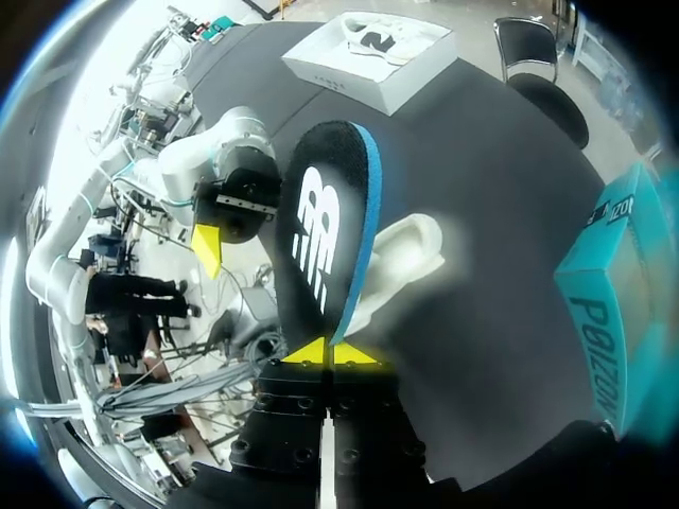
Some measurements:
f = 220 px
How much further away from here is the surface at column 436, row 194 than the shoe at column 410, row 249, in centimetres? Roughly is fine. 6 centimetres.
Compute the depth of the surface at column 428, row 298 in camera coordinates. Give it in centimetres. Roughly is fine. 34 centimetres.
From the viewpoint of this shot, is the surface at column 163, row 314 under 70 centimetres away? No.
Which is the more faraway one, the surface at column 505, row 155 or the surface at column 189, row 125? The surface at column 189, row 125.
Between the surface at column 207, row 378 and the surface at column 338, row 93, what's closest to the camera? The surface at column 338, row 93.
The shoe at column 410, row 249 is how far from the surface at column 338, row 93, in centimetres? Roughly is fine. 45 centimetres.
